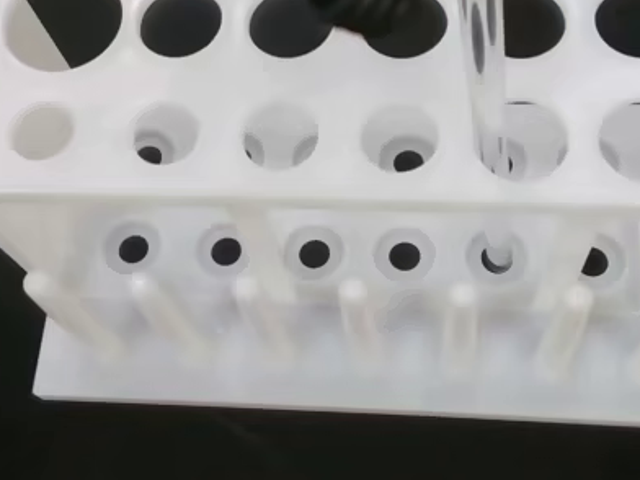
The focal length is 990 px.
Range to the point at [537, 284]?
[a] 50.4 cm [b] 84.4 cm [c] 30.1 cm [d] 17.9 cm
c
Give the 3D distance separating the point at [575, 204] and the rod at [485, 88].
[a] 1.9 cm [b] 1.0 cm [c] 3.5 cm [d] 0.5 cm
c
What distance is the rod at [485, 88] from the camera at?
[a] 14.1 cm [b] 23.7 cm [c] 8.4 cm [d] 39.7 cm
b
